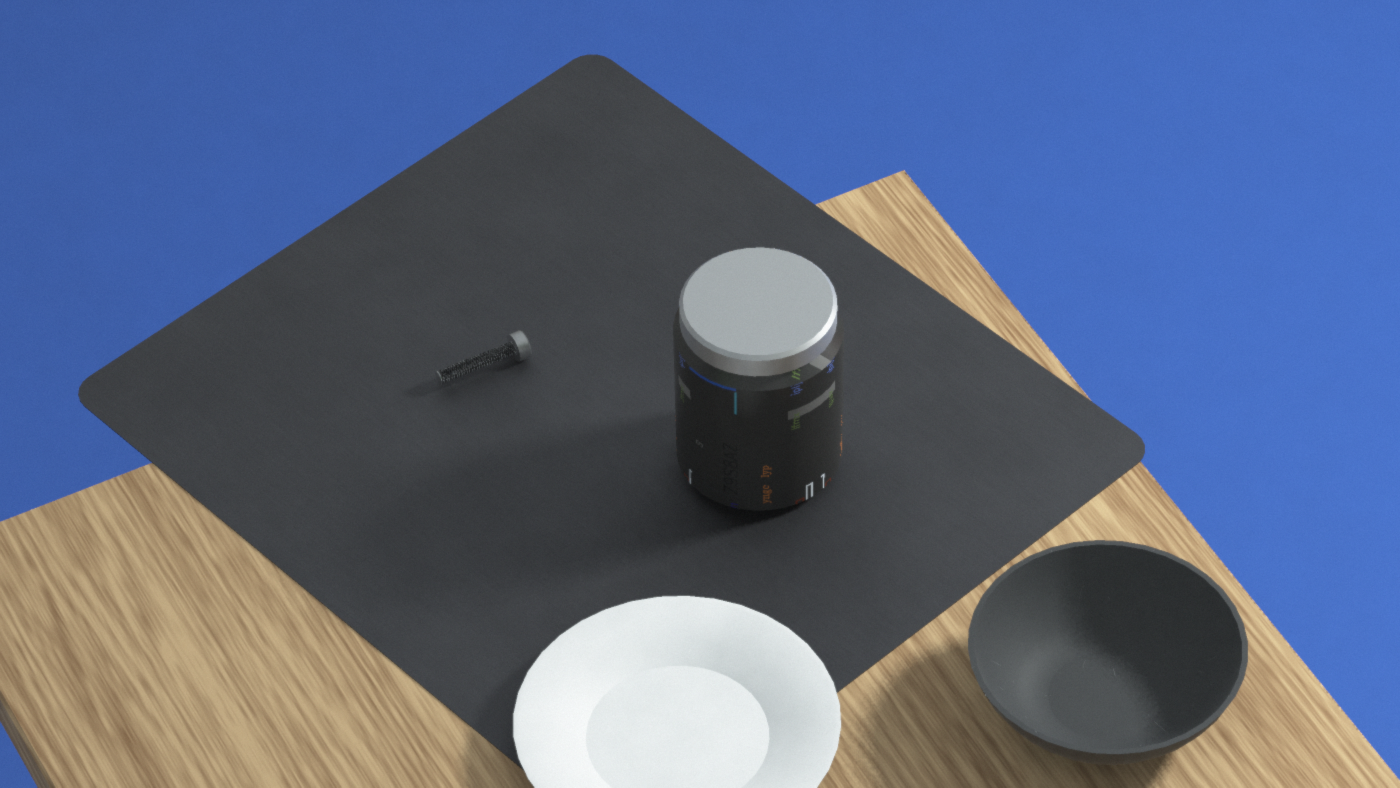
<question>Depth of the bowl near 1107,650 from the viewer? In feet, please. Answer in JSON.</question>
<answer>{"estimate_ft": 8.0}</answer>
<question>Depth of the jar near 758,379 from the viewer? In feet, please. Answer in JSON.</question>
<answer>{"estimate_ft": 8.0}</answer>
<question>Depth of the plate near 677,701 from the viewer? In feet, please. Answer in JSON.</question>
<answer>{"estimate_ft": 7.9}</answer>
